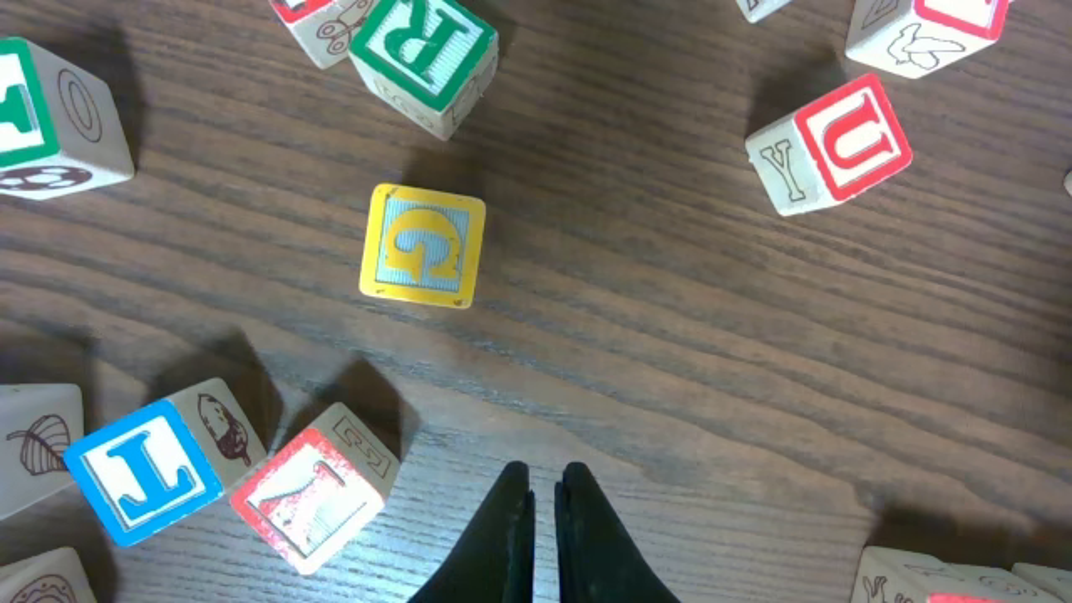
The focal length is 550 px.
Input: After rotating the image 360 degrees, is the red-faced cube at pixel (913, 36) on the right or left of the yellow cube at pixel (426, 223)?
Output: right
Input: If the yellow cube at pixel (426, 223) and the block at pixel (64, 153) were packed in a box in reverse order from how the photo shows them, which side would the yellow cube at pixel (426, 223) be on, right or left?
Output: left
Input: If this photo were placed immediately to the right of another photo, would the red-faced cube at pixel (913, 36) be closer to the join than to this photo's outer edge?
Output: no
Input: Were the block at pixel (64, 153) exchanged with an item placed at the very middle of the picture, in which direction, right or left, would the item be carried?
Output: left
